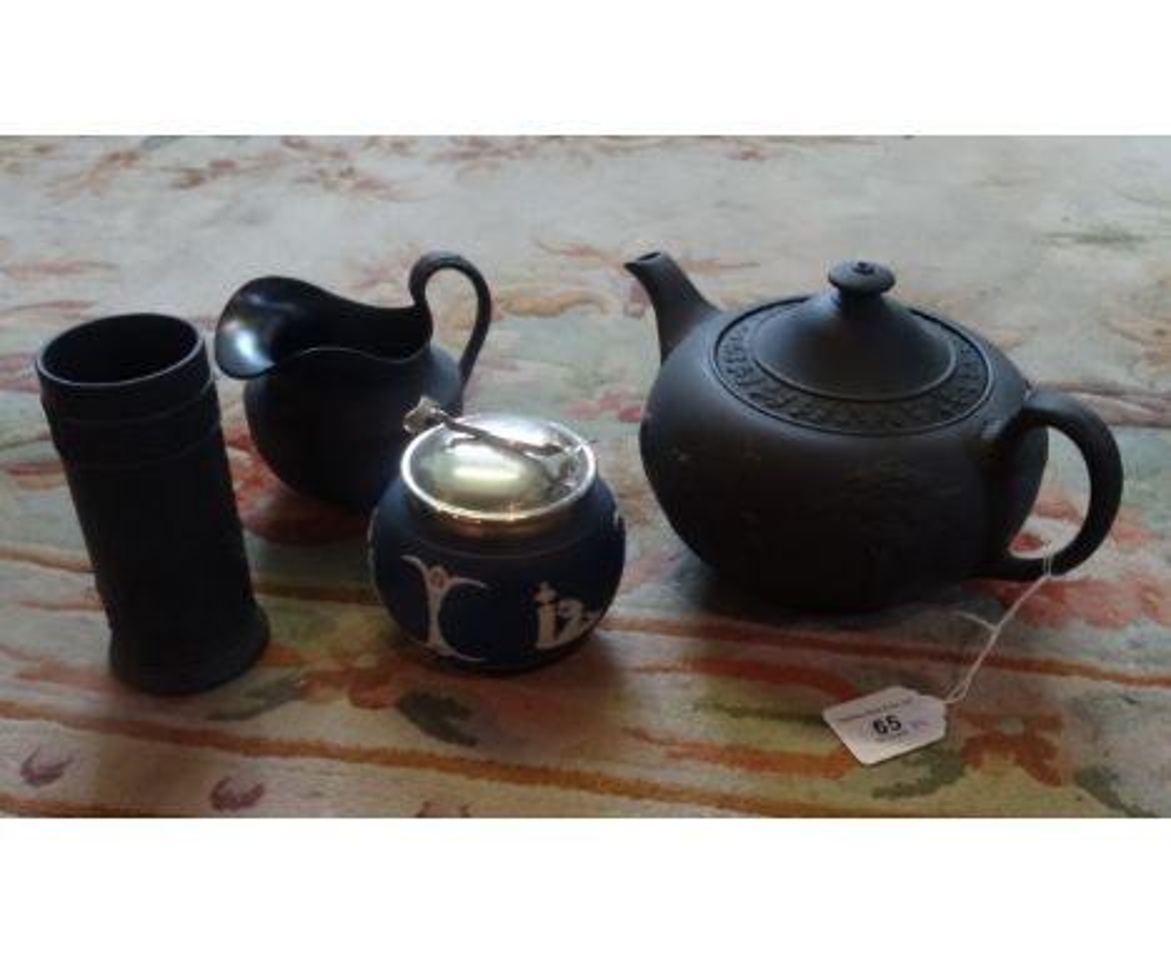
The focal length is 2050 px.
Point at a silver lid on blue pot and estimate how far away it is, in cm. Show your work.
Pixel: (494, 469)
Endpoints: (404, 459), (594, 479)
Apparent span = √((594 − 404)² + (479 − 459)²) = 191 px
Physical span ≈ 7.6 cm
Distance from the camera = focal length × physical span ÷ apparent span = 2050 × 7.6 ÷ 191 = 81.6 cm
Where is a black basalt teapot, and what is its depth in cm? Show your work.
Pixel: (854, 444)
Endpoints: (654, 389), (1114, 514)
Apparent span = √((1114 − 654)² + (514 − 389)²) = 477 px
Physical span ≈ 19.3 cm
Distance from the camera = focal length × physical span ÷ apparent span = 2050 × 19.3 ÷ 477 = 82.9 cm
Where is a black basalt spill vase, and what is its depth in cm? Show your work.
Pixel: (156, 501)
Endpoints: (111, 316), (201, 686)
Apparent span = √((201 − 111)² + (686 − 316)²) = 381 px
Physical span ≈ 15.1 cm
Distance from the camera = focal length × physical span ÷ apparent span = 2050 × 15.1 ÷ 381 = 81.2 cm
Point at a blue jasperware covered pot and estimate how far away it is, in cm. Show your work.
Pixel: (496, 541)
Endpoints: (459, 419), (536, 664)
Apparent span = √((536 − 459)² + (664 − 419)²) = 257 px
Physical span ≈ 10.2 cm
Distance from the camera = focal length × physical span ÷ apparent span = 2050 × 10.2 ÷ 257 = 81.4 cm
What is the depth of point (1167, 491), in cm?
96.9
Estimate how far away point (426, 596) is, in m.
0.81
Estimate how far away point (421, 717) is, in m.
0.84
